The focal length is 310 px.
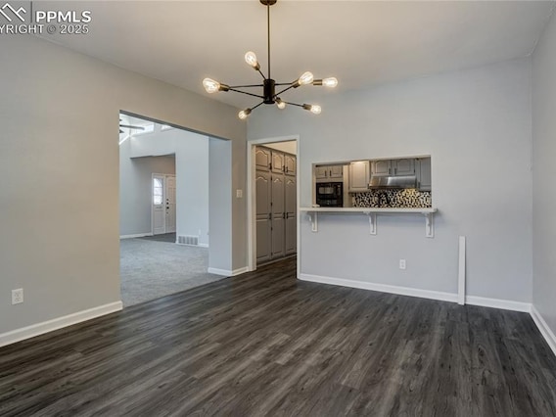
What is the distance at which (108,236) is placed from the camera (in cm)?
350

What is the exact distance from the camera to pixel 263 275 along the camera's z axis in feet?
17.0

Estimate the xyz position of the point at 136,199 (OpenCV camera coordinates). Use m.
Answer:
(-4.83, -0.32, 10.73)

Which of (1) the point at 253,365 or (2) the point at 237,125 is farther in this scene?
(2) the point at 237,125

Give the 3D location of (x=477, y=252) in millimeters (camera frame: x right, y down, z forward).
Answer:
(2328, 508, 3614)

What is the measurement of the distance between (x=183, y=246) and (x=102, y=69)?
5859 mm

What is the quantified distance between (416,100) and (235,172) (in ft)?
9.52

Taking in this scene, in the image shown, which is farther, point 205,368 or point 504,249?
point 504,249

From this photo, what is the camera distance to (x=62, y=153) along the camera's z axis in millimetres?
3098

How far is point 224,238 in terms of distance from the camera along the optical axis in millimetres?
5227

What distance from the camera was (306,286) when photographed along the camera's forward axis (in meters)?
4.54

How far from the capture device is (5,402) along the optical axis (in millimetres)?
1933

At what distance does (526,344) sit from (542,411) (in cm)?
102

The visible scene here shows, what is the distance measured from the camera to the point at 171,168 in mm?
11992

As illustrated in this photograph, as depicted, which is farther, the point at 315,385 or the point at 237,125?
the point at 237,125

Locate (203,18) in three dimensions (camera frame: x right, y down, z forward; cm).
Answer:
(-64, -163, 268)

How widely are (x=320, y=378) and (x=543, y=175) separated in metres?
2.70

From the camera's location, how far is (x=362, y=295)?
4.08 meters

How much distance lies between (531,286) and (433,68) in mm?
2682

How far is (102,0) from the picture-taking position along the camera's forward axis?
2450 mm

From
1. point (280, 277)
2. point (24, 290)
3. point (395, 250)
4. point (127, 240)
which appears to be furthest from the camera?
point (127, 240)

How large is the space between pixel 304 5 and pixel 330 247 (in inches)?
125

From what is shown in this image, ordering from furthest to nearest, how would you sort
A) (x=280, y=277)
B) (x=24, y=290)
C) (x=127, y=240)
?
(x=127, y=240), (x=280, y=277), (x=24, y=290)
